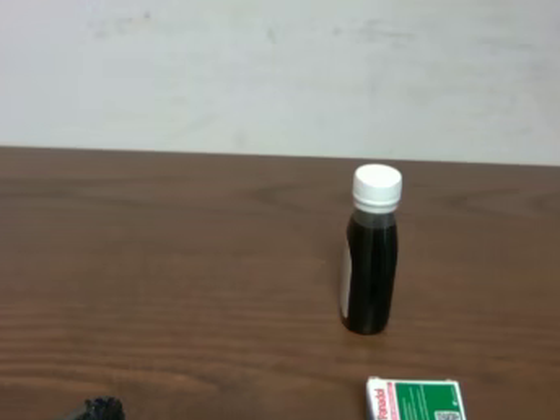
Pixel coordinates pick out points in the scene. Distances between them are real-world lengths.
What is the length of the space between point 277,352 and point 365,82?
340 mm

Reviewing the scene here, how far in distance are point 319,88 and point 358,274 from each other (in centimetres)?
30.2

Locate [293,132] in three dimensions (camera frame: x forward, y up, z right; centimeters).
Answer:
(61.3, 8.8, 1.8)

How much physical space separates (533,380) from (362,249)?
140mm

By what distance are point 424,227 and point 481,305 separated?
0.118 m

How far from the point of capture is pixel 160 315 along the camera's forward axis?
0.385m

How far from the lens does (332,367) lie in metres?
0.335

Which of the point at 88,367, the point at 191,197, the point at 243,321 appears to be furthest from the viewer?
the point at 191,197

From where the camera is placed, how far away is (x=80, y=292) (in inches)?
16.12

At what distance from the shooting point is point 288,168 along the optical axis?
1.966 feet

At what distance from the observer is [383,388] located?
0.280 meters

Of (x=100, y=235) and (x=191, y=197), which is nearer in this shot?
(x=100, y=235)

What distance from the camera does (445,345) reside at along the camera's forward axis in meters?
0.347

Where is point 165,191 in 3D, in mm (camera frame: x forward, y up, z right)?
(552, 18, -111)

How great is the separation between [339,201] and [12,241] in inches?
11.26

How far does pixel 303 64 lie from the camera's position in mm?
575

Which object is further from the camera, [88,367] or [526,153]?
[526,153]

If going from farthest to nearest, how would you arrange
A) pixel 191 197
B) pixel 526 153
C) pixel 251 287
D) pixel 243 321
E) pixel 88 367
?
pixel 526 153, pixel 191 197, pixel 251 287, pixel 243 321, pixel 88 367

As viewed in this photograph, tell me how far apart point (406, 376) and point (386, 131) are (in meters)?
0.343

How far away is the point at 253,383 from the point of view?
12.81 inches

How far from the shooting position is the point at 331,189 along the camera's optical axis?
55.5cm

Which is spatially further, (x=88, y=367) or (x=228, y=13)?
(x=228, y=13)

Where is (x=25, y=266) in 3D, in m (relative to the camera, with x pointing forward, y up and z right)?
(0.441, -0.044, -0.193)
